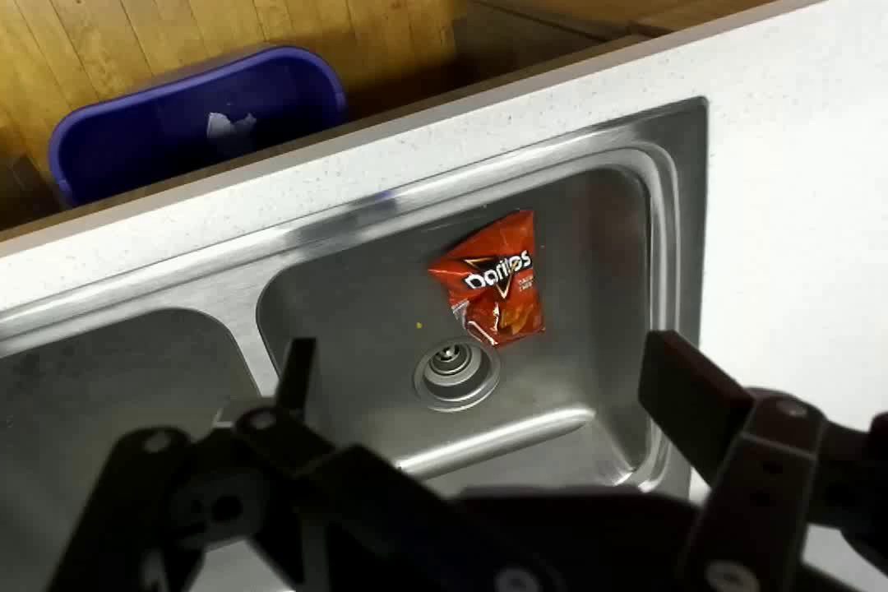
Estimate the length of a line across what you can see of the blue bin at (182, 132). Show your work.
Actual span ≈ 38.1 cm
Edges: (50, 165), (336, 76)
Span in pixels = √((336 - 50)² + (165 - 76)²) = 300 px
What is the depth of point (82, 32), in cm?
114.1
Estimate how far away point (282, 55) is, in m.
0.753
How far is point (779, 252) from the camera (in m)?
0.572
